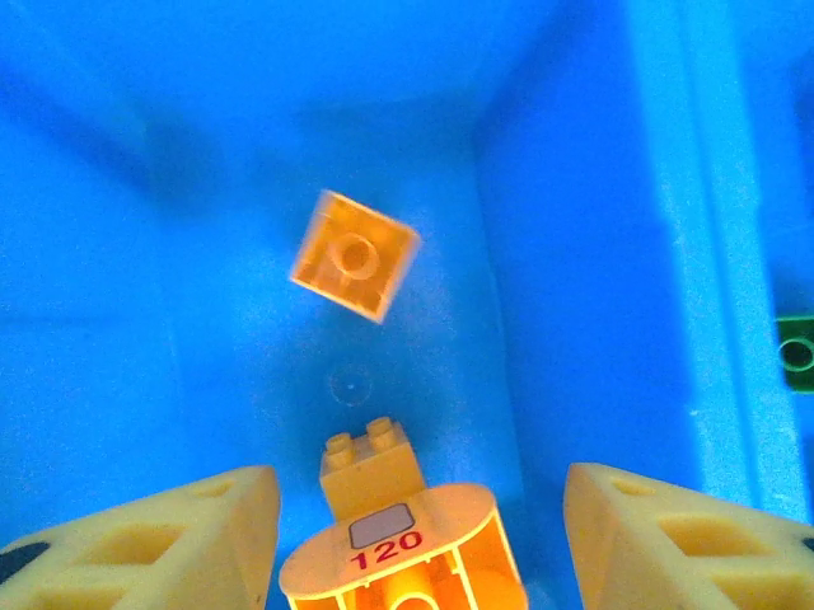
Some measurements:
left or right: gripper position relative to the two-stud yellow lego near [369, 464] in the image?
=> right
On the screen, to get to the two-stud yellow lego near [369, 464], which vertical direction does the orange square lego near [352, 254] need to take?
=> down
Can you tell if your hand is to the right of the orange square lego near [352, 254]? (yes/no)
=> yes
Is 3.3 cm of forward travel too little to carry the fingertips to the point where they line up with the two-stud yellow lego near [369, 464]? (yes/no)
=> yes
